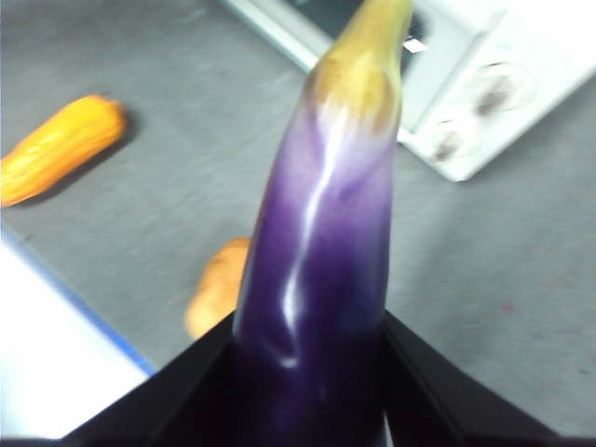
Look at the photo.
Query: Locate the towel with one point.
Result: no towel visible
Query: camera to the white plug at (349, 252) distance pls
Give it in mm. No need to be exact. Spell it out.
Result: not in the image
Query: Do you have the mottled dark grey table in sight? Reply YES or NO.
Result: YES
